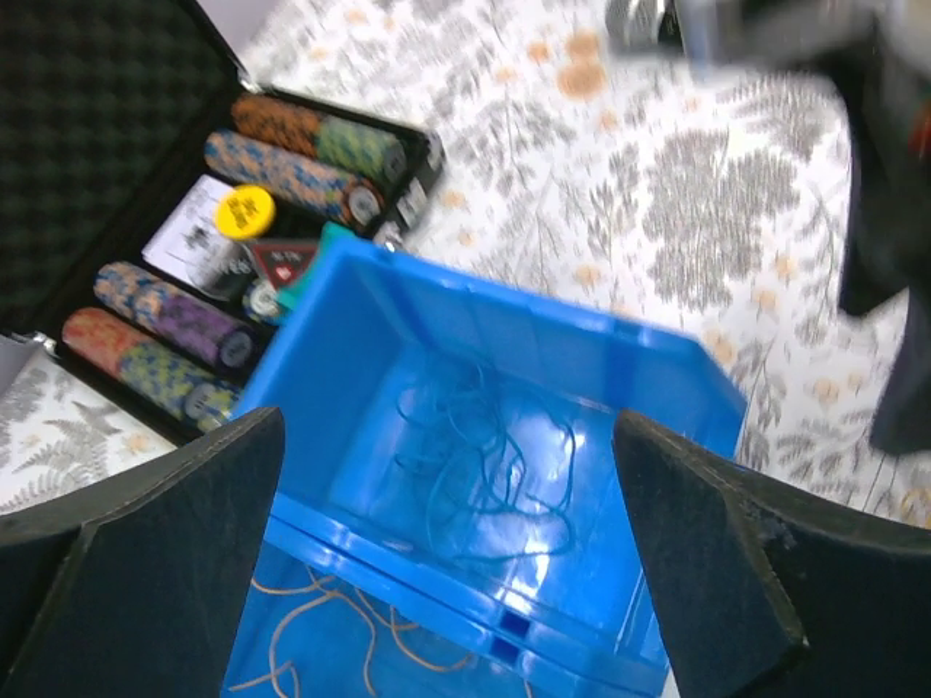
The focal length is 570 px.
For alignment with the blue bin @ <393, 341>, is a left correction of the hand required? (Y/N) Y
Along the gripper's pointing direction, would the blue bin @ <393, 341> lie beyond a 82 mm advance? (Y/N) Y
